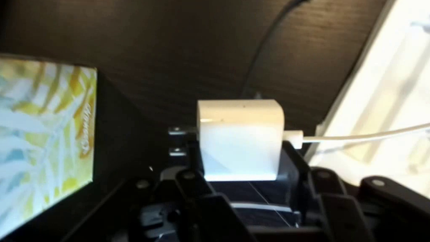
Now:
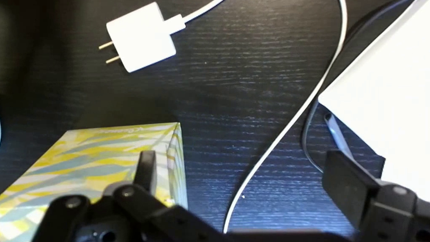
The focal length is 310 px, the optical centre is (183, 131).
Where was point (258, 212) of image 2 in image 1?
hidden
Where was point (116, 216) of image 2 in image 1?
on the gripper
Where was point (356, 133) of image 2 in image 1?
hidden
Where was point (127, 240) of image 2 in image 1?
on the gripper
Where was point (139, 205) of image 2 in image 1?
on the gripper
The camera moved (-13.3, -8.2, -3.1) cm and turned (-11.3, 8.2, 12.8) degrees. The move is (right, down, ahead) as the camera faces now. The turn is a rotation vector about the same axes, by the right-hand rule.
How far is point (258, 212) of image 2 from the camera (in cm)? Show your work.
In image 1: hidden, so can't triangulate
Estimated depth ~ 33.4 cm
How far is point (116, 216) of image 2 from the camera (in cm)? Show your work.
In image 1: it moves with the camera, so can't triangulate
Estimated depth ~ 11.1 cm
